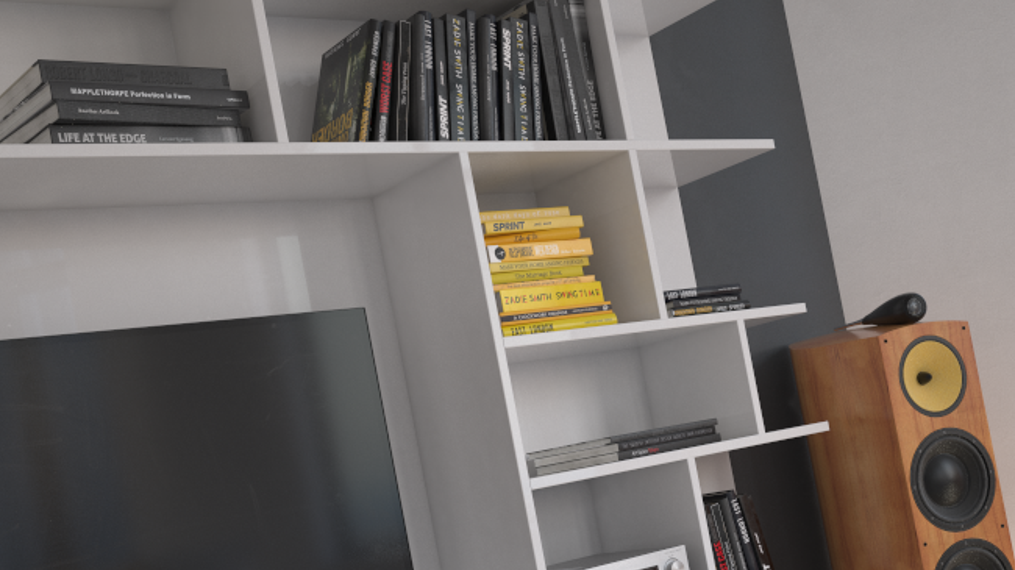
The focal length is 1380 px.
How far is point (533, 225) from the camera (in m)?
2.663
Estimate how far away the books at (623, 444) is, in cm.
274.9
